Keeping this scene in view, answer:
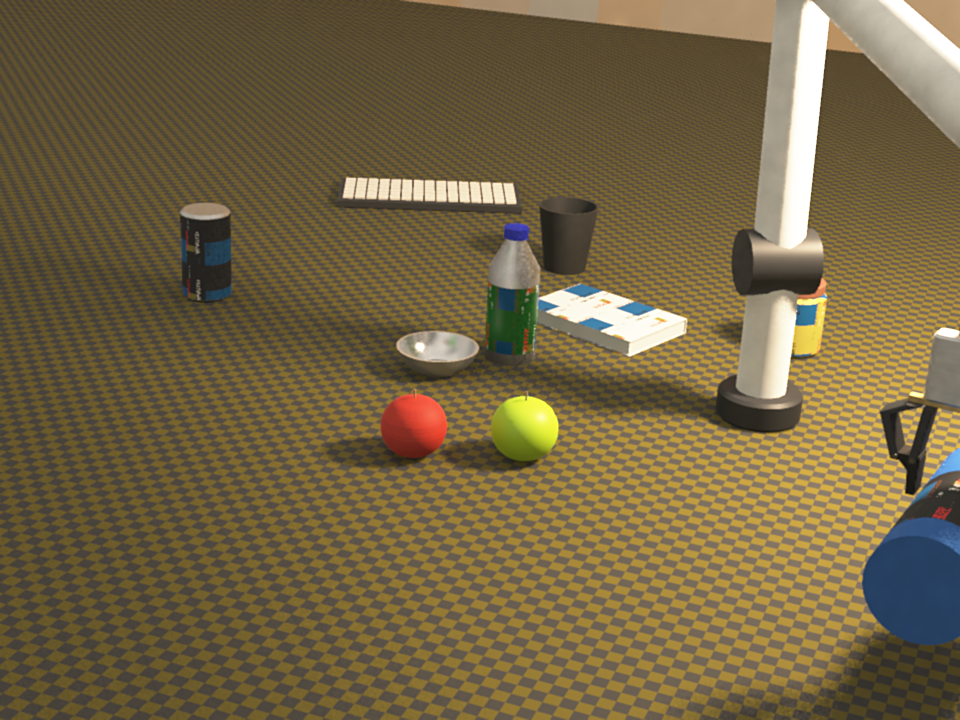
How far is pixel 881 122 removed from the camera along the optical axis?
3.216 meters

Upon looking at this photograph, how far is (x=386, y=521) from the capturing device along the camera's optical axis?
1504mm

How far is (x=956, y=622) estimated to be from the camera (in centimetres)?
113.9

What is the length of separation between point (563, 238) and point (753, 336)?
523mm

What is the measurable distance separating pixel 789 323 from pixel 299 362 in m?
0.592

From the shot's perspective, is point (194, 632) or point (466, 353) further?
point (466, 353)

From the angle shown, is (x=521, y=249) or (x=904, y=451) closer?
(x=904, y=451)

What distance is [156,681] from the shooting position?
1.238 m

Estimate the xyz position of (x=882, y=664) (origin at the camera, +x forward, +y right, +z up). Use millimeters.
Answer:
(1309, 346, -262)

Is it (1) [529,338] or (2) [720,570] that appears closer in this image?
(2) [720,570]

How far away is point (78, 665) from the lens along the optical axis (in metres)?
1.253

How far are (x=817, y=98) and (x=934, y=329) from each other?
1.852 feet

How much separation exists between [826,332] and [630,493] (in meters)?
0.583

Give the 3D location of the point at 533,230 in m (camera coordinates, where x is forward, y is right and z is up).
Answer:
(2.407, 0.085, 0.205)

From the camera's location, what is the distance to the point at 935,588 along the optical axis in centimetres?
114.0

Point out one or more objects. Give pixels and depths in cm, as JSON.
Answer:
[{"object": "can", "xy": [206, 252], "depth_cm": 201.2}, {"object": "bowl", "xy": [437, 352], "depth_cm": 189.2}]

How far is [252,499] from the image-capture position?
5.033ft

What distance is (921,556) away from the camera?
1.139m
